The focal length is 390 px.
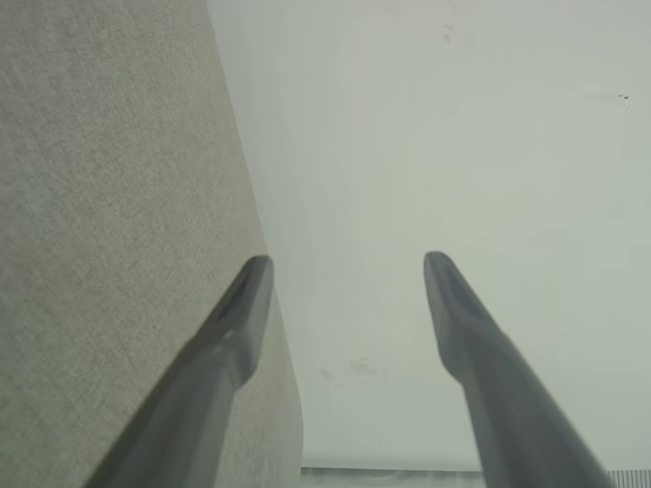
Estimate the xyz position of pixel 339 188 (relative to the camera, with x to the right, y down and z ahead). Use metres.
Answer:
(0.023, -0.093, 0.647)

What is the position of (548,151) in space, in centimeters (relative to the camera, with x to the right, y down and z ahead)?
(35.5, -14.9, 57.6)

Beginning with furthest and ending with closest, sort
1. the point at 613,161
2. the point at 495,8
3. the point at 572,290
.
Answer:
the point at 572,290 → the point at 613,161 → the point at 495,8

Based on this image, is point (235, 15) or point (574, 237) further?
point (574, 237)

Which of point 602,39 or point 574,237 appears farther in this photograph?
point 574,237

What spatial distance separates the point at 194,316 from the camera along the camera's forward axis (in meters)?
0.277

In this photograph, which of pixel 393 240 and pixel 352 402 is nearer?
pixel 393 240

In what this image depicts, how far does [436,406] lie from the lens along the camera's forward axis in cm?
99.6

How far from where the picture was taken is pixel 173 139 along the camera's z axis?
0.845 feet

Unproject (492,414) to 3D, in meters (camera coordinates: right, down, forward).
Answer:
(0.029, 0.030, 0.064)

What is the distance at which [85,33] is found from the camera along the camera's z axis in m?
0.185

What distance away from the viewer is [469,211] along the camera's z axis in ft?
2.135

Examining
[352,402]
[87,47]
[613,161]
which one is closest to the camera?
[87,47]

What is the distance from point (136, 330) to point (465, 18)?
0.523 meters

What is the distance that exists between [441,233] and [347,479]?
95.0 cm

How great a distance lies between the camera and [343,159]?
61.4cm

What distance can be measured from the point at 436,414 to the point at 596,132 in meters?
0.798

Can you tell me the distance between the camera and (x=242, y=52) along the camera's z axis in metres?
0.538

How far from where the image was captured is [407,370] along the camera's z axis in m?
0.916

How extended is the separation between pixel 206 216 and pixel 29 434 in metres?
0.175

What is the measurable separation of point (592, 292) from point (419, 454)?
2.273 feet

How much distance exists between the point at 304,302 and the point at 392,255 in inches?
8.40

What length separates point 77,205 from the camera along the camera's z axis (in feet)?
0.590
